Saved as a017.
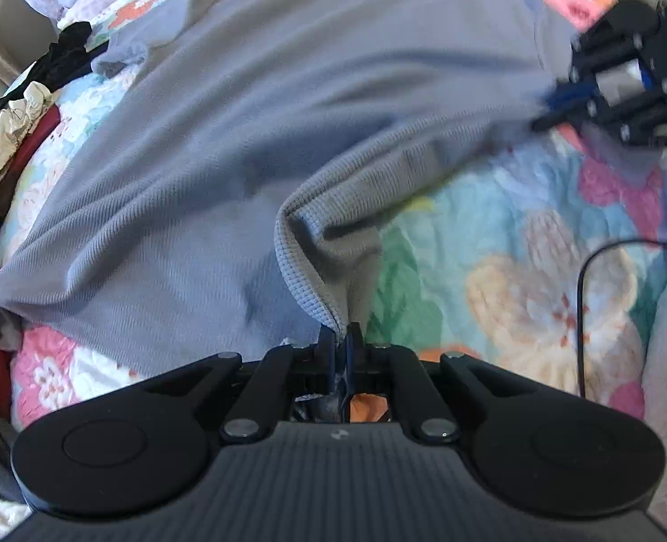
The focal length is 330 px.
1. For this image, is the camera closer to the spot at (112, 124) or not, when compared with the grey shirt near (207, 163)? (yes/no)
no
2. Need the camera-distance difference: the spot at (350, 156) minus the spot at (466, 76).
about -56 millimeters
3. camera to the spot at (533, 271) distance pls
about 199 millimeters
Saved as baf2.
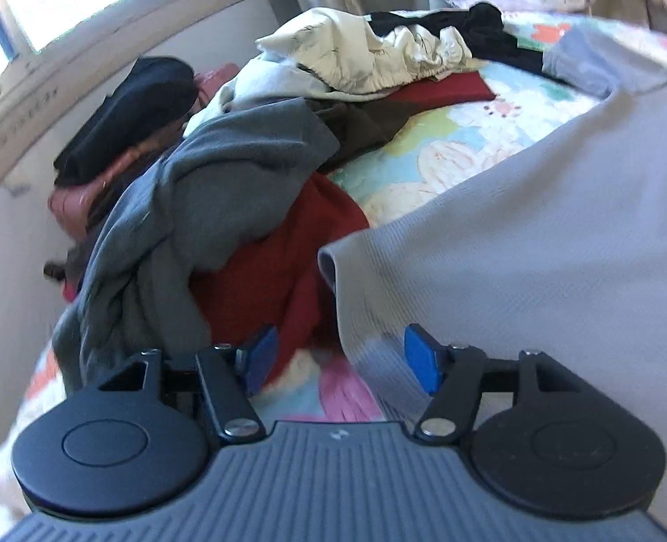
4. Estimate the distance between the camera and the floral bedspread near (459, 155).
about 272 millimeters
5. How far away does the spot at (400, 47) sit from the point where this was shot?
about 339 millimeters
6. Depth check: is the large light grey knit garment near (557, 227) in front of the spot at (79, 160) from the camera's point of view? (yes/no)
yes
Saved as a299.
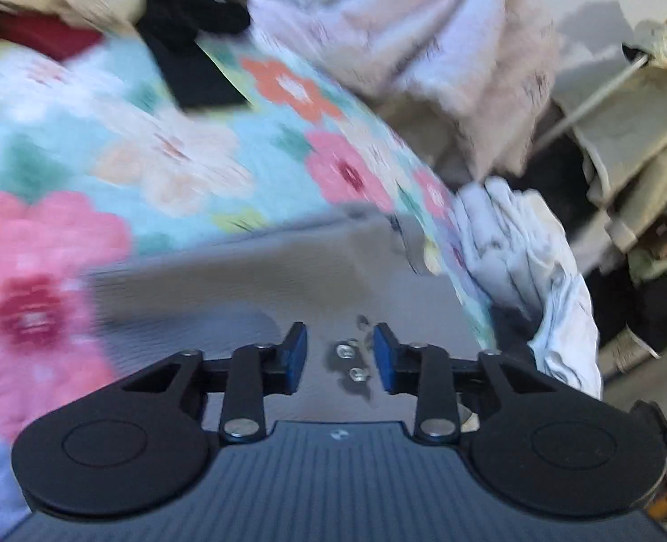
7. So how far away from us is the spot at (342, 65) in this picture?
about 591 millimeters
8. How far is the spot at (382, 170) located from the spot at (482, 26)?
about 444 millimeters
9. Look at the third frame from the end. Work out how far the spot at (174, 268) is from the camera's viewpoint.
about 211 millimeters
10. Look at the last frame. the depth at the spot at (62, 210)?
about 156 millimeters
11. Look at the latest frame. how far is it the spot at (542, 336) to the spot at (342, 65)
about 618 millimeters
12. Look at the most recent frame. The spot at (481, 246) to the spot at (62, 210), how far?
about 594 millimeters
